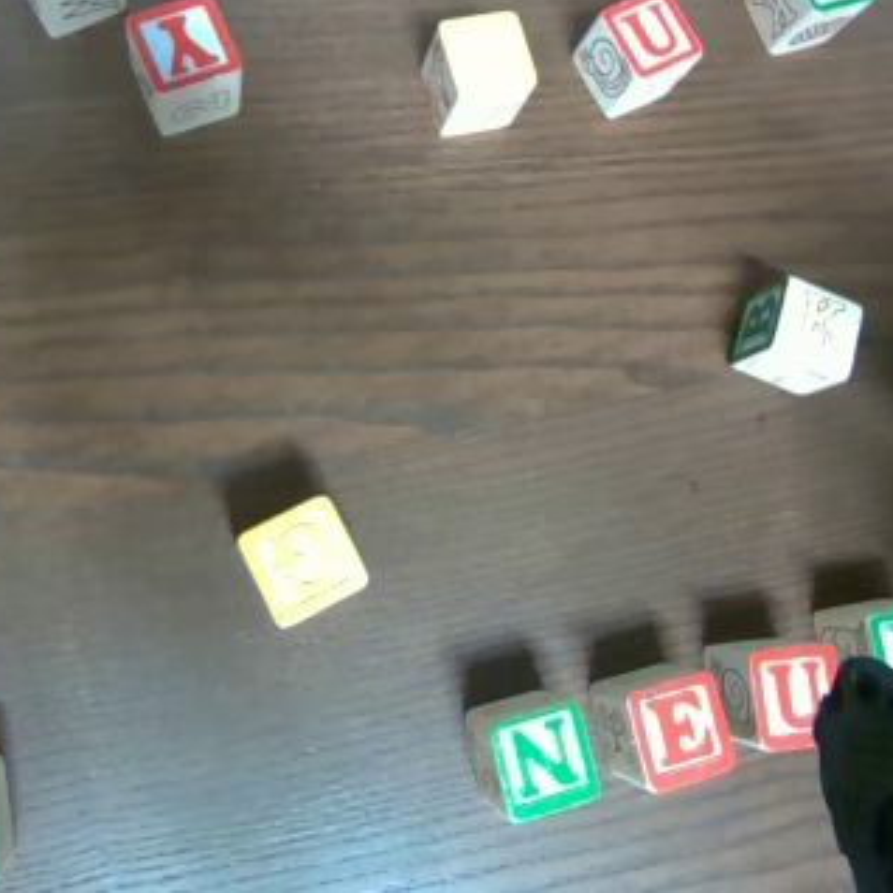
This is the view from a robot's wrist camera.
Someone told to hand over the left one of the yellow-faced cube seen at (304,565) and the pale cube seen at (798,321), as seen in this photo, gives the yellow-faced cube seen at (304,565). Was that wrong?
no

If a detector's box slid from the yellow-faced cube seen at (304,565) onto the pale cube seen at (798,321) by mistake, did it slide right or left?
right

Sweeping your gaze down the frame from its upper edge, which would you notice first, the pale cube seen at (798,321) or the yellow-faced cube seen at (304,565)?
the pale cube

